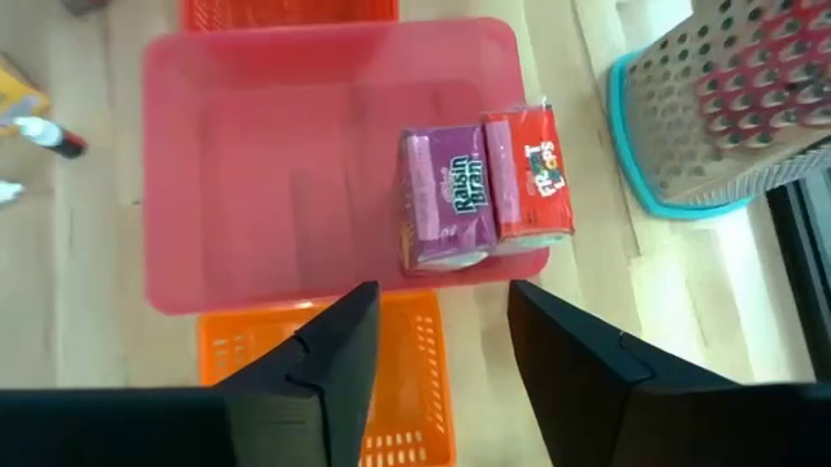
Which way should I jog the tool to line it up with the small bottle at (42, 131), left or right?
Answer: Left.
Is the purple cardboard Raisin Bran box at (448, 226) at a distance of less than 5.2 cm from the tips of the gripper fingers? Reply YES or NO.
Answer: NO.
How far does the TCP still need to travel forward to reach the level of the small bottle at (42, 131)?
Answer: 200 mm.
